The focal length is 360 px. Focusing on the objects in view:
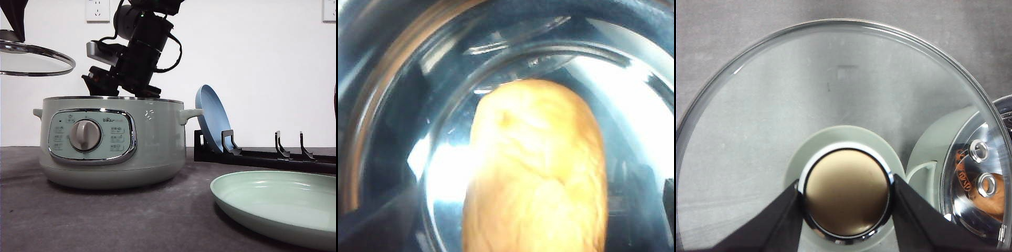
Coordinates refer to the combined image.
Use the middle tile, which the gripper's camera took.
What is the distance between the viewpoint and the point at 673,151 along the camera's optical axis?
6.62 inches

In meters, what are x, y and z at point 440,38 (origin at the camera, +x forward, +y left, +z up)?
(0.156, 0.028, 0.037)

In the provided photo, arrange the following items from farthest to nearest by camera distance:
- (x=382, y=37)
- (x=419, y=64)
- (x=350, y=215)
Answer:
(x=419, y=64)
(x=382, y=37)
(x=350, y=215)

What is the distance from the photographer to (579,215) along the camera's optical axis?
0.354 feet

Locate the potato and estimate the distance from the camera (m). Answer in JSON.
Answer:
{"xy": [537, 210], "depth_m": 0.108}

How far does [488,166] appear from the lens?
115 millimetres

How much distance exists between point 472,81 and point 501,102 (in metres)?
0.06

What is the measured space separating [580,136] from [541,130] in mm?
13

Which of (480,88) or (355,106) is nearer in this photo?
(355,106)

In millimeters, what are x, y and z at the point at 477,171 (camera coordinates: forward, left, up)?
(117, 9, -15)

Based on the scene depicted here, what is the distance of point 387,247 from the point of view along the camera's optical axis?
107 mm

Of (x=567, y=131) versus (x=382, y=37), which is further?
(x=382, y=37)

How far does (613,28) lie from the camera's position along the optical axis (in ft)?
0.51

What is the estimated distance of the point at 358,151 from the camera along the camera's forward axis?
0.16 m

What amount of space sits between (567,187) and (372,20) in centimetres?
8.8

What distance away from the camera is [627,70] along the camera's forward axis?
0.17 meters

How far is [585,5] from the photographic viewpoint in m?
0.15
